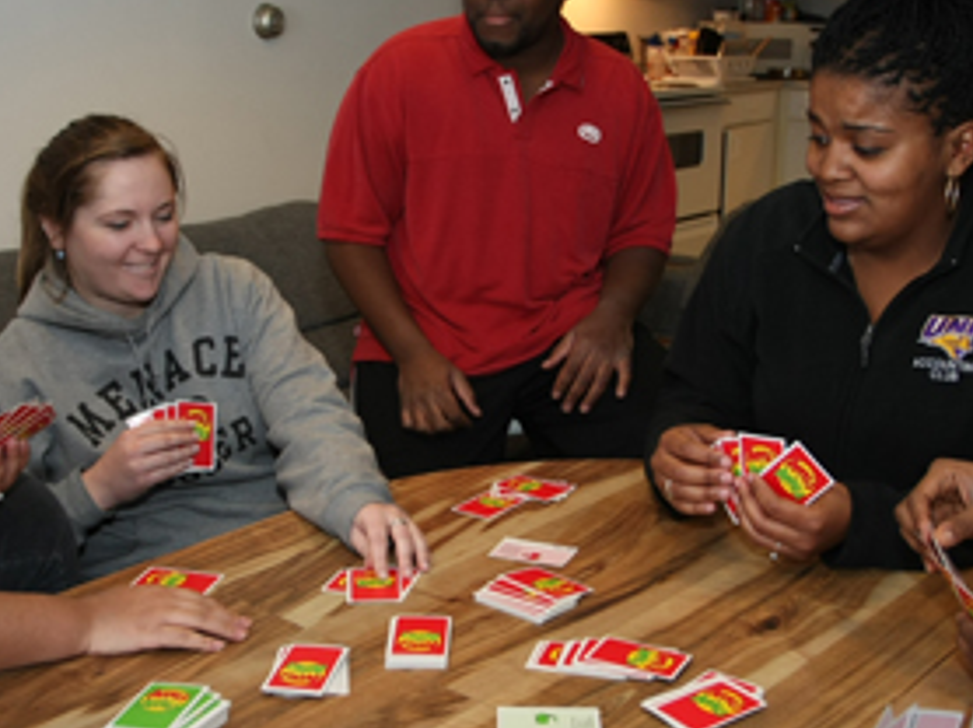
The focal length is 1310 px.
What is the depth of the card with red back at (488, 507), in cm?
206.2
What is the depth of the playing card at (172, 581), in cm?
180.6
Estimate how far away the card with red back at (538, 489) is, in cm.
213.9
